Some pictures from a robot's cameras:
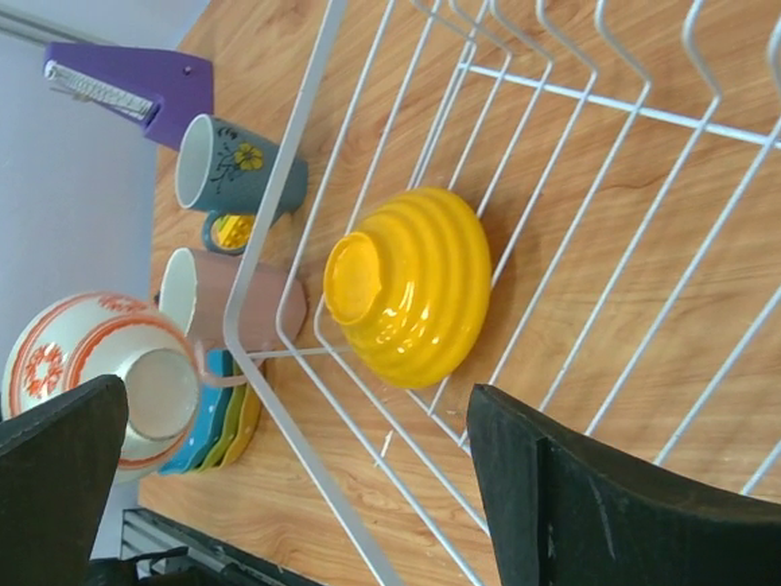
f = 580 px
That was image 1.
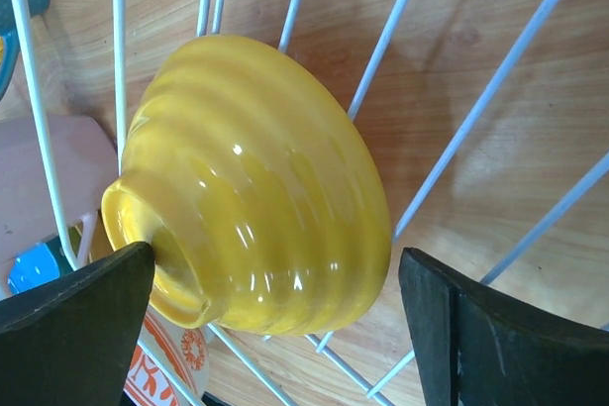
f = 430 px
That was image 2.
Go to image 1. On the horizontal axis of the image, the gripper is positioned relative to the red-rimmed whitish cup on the right.
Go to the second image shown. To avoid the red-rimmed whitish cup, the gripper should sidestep right.
